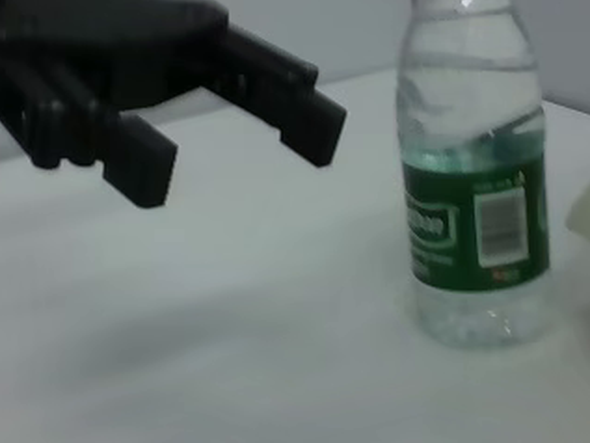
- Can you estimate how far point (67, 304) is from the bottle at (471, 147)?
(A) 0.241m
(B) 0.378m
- A
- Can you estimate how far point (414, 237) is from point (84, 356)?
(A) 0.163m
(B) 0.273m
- A
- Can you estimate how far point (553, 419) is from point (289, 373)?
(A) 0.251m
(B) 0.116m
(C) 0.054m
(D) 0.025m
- B
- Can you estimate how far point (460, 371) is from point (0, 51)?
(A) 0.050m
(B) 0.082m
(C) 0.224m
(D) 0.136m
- C
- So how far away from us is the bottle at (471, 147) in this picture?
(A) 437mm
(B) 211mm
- A
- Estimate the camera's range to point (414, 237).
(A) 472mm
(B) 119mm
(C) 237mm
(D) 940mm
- A
